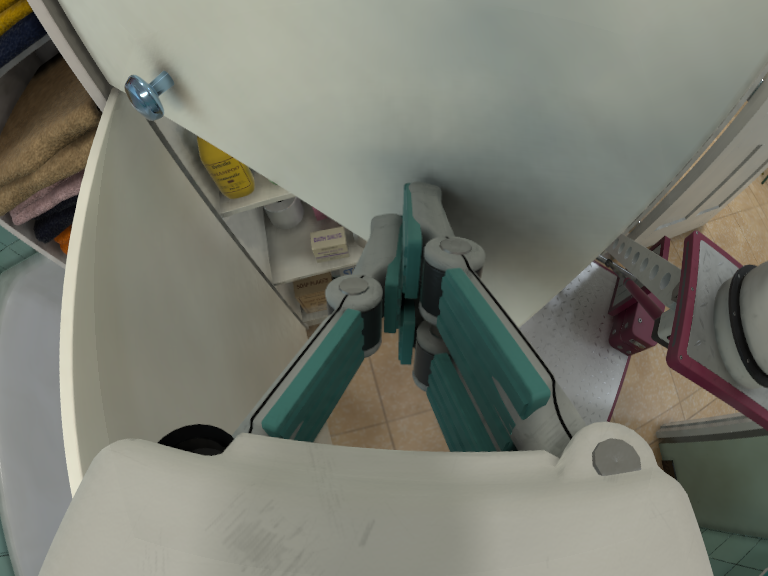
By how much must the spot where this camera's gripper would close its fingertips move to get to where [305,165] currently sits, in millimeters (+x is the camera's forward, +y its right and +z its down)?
(53, -48, -53)

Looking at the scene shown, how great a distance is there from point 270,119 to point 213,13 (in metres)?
0.062

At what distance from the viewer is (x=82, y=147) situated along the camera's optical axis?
35.4 cm

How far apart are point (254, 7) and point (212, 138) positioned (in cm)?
16.4

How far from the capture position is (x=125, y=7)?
14.1 centimetres

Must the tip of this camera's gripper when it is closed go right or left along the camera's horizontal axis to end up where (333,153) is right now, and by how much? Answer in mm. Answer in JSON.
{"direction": "left", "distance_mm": 29}

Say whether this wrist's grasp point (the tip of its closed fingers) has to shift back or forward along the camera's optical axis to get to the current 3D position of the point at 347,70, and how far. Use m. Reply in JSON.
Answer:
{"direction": "back", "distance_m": 0.025}

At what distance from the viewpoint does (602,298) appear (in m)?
1.184

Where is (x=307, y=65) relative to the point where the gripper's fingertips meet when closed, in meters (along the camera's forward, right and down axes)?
(-0.017, -0.034, -0.068)

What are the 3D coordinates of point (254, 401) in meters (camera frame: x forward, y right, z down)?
(0.582, -0.220, 0.193)

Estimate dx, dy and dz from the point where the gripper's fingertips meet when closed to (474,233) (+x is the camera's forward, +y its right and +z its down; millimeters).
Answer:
(8, 28, -9)

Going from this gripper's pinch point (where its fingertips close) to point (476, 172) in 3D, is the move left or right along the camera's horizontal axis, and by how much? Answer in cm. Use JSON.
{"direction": "right", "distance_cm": 2.2}

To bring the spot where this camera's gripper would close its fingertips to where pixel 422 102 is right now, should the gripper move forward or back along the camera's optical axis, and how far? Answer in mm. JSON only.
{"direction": "back", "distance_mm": 32}

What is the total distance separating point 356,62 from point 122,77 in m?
0.326

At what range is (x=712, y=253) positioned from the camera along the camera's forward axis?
1.228ft

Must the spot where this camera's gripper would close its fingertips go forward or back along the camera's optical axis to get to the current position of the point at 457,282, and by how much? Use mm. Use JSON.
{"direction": "back", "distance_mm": 54}

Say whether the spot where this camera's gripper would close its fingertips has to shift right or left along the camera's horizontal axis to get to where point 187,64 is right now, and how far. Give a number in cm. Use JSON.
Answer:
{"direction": "left", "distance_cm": 11.9}

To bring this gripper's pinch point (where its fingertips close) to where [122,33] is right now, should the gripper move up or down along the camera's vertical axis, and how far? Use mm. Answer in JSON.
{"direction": "up", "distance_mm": 173}

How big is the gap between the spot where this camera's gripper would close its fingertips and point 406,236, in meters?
0.033

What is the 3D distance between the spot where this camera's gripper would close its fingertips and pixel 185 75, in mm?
180
